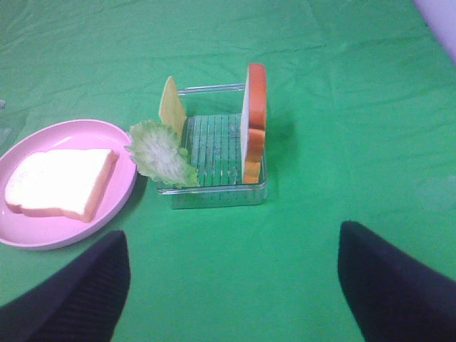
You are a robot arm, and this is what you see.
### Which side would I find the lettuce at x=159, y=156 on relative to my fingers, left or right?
left

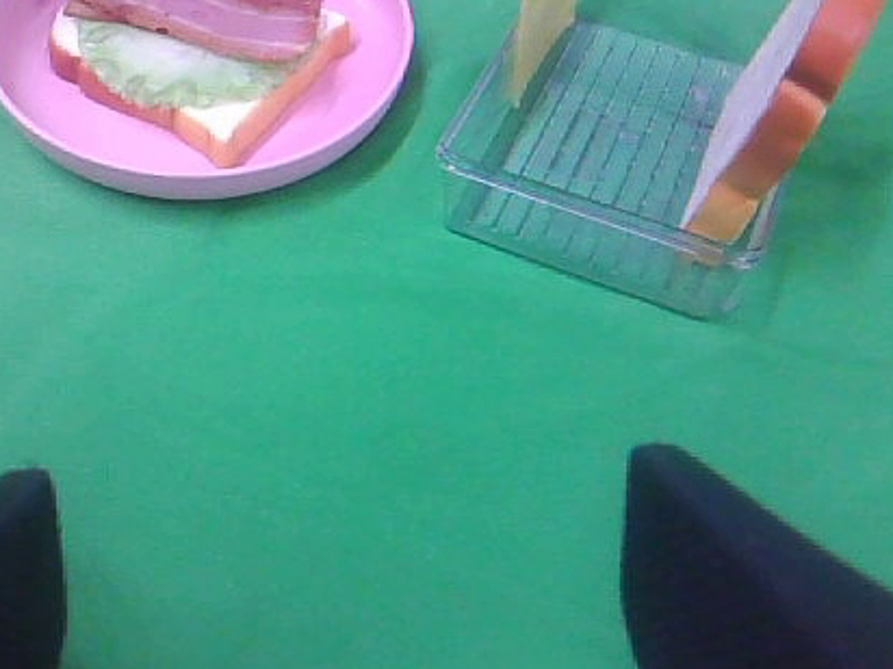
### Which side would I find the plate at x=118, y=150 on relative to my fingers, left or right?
left

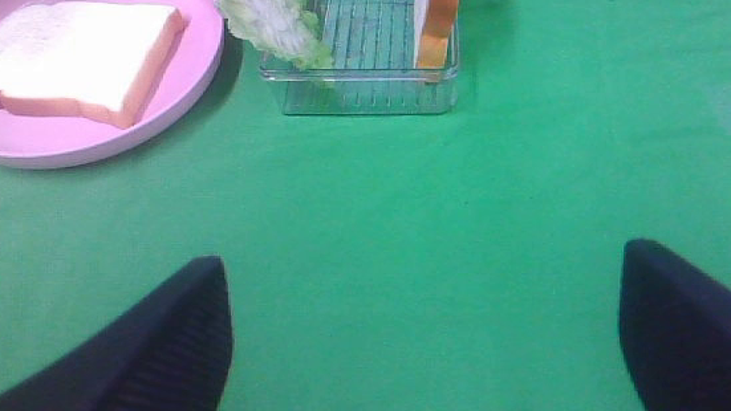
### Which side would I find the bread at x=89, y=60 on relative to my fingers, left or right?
left

